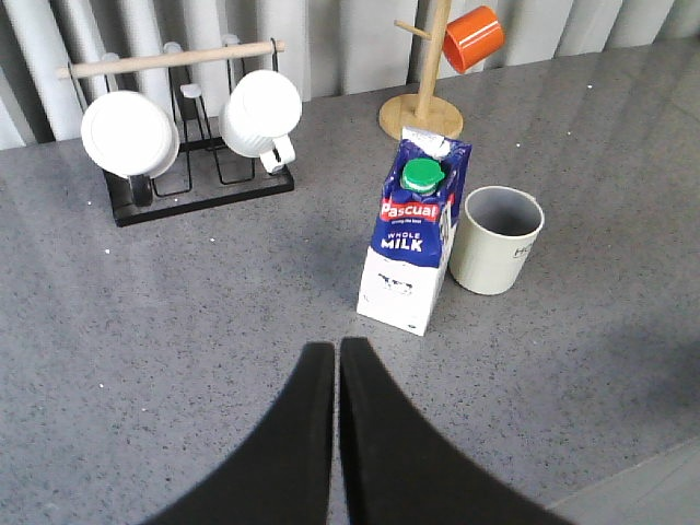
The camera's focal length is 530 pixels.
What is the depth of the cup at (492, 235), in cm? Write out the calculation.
Physical size ≈ 12.0 cm
Edges: (466, 288), (515, 189)
Size in pixels = √((515 − 466)² + (288 − 189)²) = 110 px
Distance = focal length × physical size ÷ size in pixels = 530 × 12.0 ÷ 110 = 57.8 cm
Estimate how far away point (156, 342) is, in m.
0.538
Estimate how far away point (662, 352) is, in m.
0.544
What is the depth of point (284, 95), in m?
0.595
